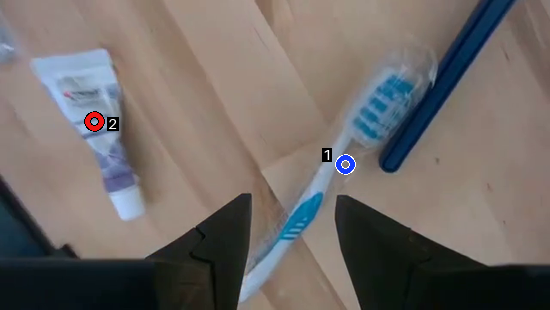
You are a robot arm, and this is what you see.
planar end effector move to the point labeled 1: Right: 0.027 m; up: 0.001 m.
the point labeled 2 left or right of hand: Left.
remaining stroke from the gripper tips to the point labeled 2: 0.057 m.
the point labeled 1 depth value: 0.146 m.
